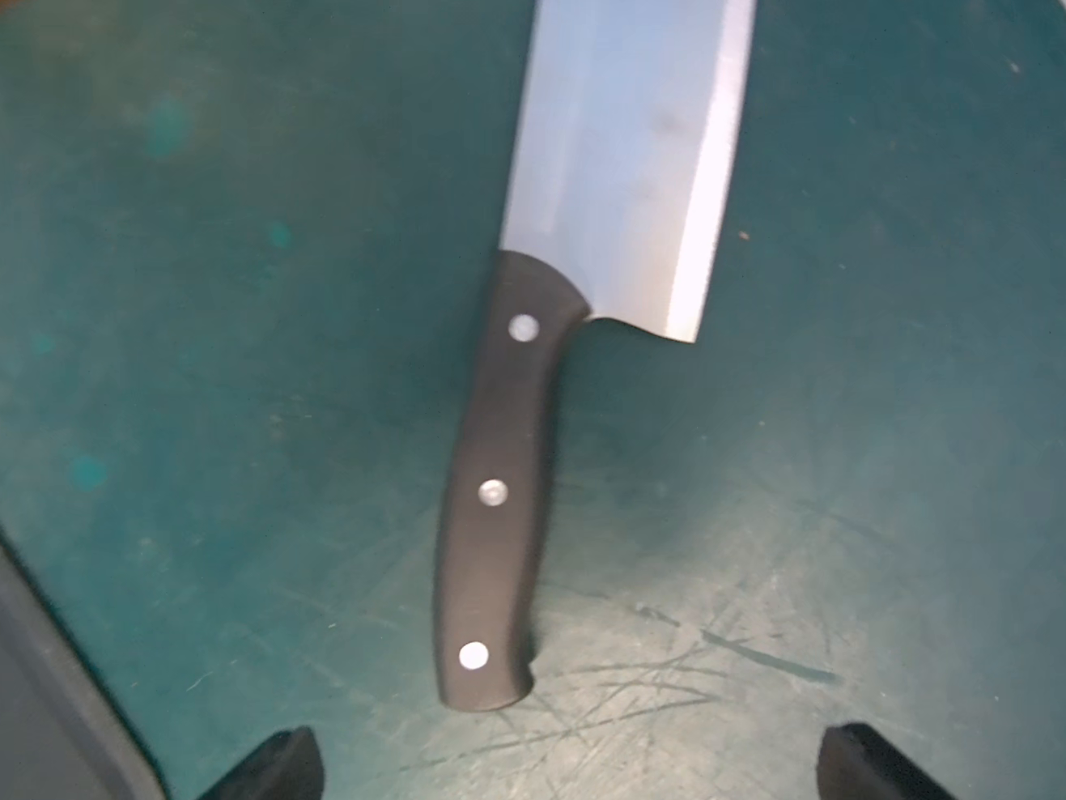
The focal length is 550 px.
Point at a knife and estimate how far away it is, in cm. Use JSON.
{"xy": [635, 68], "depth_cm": 16.9}
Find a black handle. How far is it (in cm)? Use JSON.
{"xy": [501, 462], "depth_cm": 17.3}
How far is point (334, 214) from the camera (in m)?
0.19
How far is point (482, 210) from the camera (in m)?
0.18
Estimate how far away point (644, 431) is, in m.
0.18
